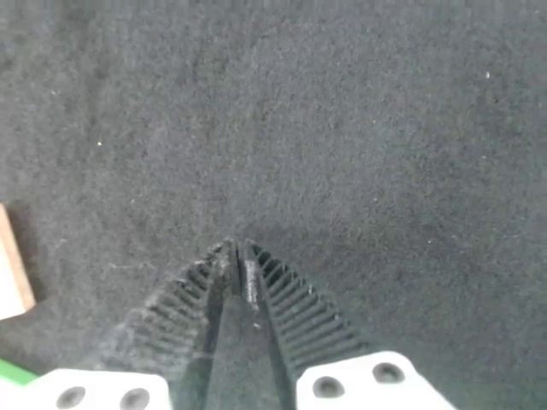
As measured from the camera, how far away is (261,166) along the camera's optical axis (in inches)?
5.65

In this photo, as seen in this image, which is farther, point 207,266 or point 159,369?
point 207,266

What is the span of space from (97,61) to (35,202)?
0.177 ft

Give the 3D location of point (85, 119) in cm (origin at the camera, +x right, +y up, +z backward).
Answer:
(-6.4, 2.8, -13.8)

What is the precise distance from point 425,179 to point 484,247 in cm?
3.6

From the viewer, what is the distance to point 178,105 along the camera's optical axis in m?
0.140

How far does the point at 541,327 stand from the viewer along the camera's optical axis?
15.6cm

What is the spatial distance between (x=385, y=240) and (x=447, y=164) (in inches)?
1.48

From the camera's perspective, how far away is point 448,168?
149 mm

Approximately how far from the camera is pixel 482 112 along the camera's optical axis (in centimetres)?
14.9

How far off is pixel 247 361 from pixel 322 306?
62 mm

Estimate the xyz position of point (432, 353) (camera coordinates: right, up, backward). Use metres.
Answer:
(0.064, -0.061, -0.153)

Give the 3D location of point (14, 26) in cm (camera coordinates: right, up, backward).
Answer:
(-8.8, 6.0, -13.4)

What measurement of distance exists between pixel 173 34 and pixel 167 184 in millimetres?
53

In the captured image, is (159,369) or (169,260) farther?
(169,260)

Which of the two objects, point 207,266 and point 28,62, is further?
point 28,62

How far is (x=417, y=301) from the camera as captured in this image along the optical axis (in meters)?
0.151

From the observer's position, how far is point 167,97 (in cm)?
13.9

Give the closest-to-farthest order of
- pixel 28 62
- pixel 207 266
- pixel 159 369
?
pixel 159 369
pixel 207 266
pixel 28 62

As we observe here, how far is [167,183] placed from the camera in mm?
141

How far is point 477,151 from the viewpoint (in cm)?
15.0

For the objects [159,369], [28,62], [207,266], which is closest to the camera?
[159,369]

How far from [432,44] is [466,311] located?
104mm
